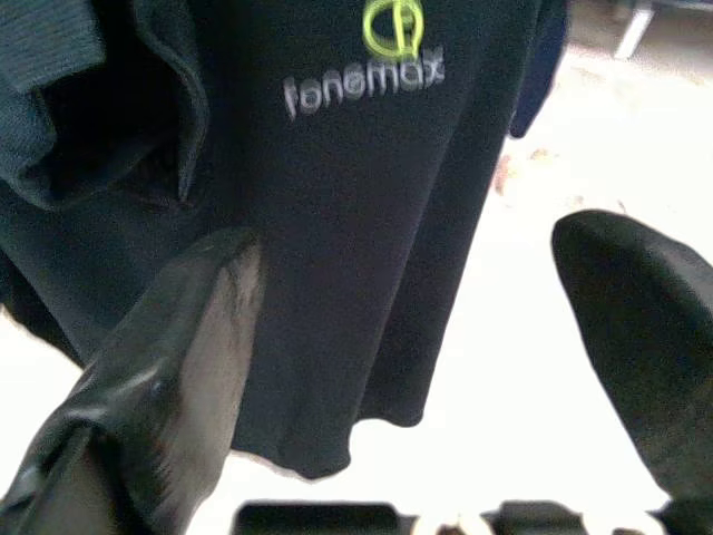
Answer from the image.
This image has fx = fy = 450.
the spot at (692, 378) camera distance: 6.6 cm
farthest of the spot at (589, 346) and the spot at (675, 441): the spot at (589, 346)
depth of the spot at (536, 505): 5.7 cm
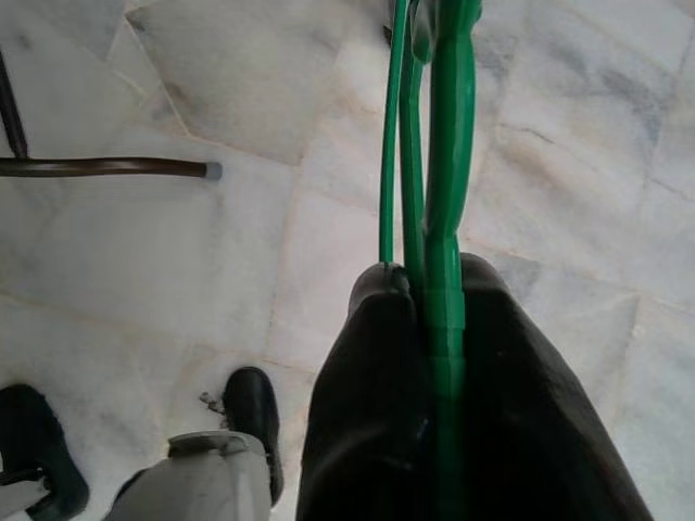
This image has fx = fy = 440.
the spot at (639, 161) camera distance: 74.7 cm
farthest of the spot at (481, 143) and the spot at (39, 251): the spot at (481, 143)
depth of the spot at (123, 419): 60.0 cm
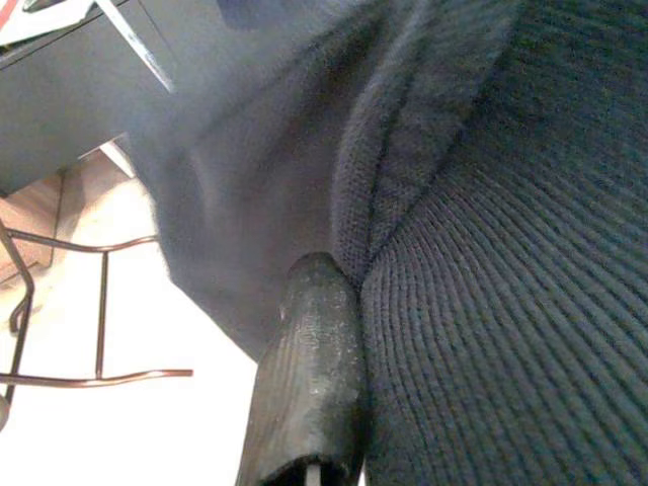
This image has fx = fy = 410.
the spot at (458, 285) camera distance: 6.7 cm
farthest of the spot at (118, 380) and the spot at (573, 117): the spot at (118, 380)
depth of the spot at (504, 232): 6.6 cm
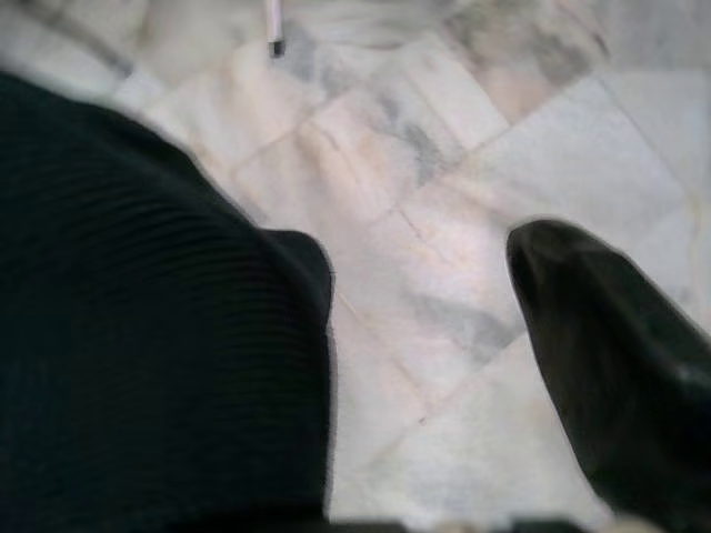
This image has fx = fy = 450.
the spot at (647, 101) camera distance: 90.6 cm
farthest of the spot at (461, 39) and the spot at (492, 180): the spot at (461, 39)
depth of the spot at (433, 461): 68.2 cm
